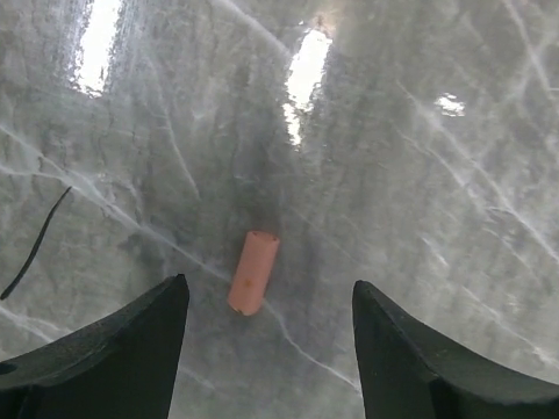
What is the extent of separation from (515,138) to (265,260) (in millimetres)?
110

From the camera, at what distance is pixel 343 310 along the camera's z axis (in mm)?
190

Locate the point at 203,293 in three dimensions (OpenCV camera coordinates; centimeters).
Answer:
(-3.0, 3.3, 17.8)

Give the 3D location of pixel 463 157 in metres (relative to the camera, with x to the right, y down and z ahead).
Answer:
(0.072, -0.020, 0.179)

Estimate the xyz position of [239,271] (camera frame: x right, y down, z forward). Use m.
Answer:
(-0.015, 0.024, 0.173)

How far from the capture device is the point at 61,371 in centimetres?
7.6

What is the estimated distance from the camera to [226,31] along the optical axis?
0.501 ft

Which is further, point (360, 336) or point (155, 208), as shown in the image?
point (155, 208)

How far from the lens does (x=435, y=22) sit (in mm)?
163

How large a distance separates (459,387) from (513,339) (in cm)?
17.4

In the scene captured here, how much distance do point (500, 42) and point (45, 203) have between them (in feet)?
0.568

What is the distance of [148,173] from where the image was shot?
16.2cm

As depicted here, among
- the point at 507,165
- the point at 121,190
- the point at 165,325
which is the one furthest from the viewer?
the point at 507,165

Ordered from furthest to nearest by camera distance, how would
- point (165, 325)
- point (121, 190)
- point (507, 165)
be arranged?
1. point (507, 165)
2. point (121, 190)
3. point (165, 325)

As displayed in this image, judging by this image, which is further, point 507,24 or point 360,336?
point 507,24

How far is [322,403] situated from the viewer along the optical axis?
0.202 metres

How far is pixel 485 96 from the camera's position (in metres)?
0.173

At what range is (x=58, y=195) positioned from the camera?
15.9cm

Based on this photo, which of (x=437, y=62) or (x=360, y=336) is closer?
(x=360, y=336)

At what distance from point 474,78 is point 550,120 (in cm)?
3.9

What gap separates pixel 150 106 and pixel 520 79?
0.137 metres

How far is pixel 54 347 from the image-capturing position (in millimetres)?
90

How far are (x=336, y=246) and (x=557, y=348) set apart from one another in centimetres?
13.1
